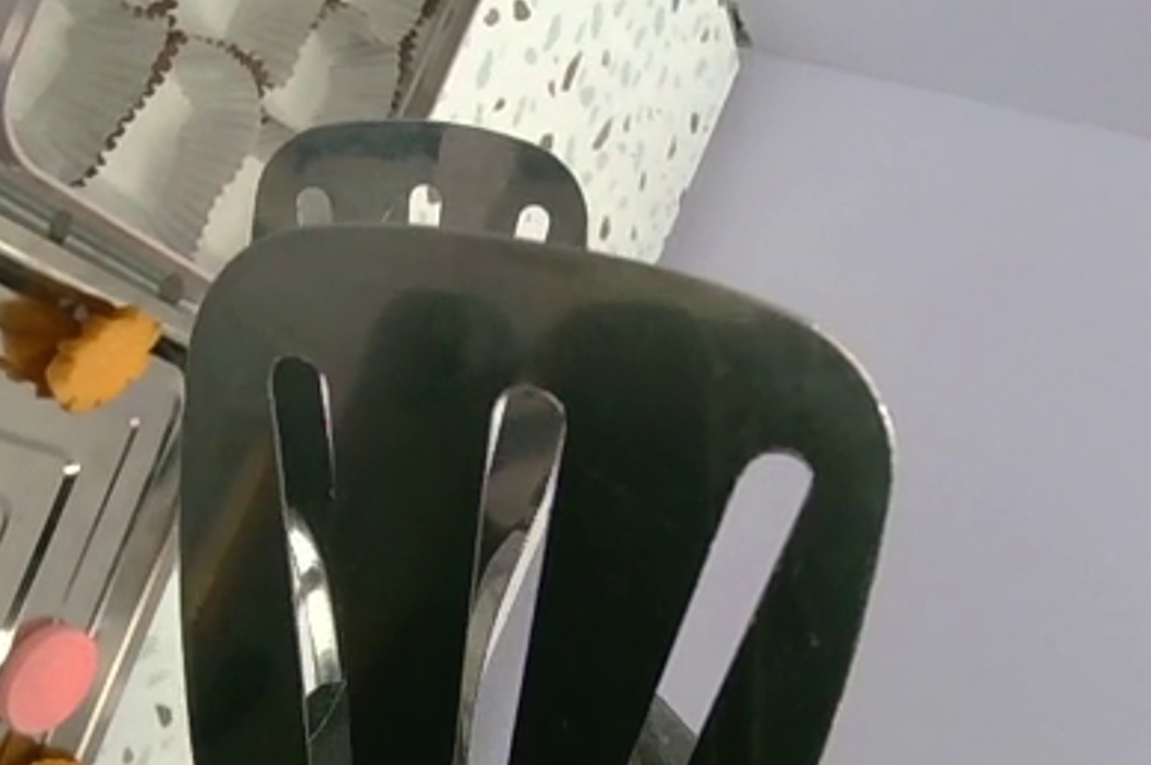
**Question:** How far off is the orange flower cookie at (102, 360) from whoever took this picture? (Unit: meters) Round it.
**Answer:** about 0.39 m

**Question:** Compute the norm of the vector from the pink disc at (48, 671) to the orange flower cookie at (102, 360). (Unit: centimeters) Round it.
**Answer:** about 13 cm

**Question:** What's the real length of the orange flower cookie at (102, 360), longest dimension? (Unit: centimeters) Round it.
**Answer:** about 4 cm

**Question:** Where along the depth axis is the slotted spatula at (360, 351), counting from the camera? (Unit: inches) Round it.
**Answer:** about 3 in

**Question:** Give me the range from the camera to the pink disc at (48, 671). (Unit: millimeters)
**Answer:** about 440 mm

